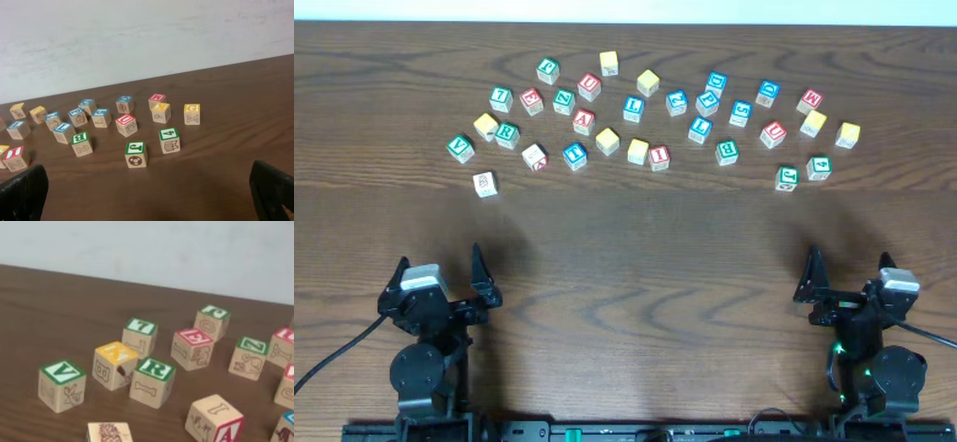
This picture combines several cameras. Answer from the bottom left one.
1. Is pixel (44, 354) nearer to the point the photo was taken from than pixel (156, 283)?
yep
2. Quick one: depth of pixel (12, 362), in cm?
40.9 cm
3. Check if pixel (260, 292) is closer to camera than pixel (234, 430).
nope
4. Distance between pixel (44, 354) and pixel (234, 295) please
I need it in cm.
31.4 cm
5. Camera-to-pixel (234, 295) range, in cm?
63.7 cm
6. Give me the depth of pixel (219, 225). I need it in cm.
59.0 cm
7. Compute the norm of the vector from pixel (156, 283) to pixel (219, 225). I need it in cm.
11.4 cm
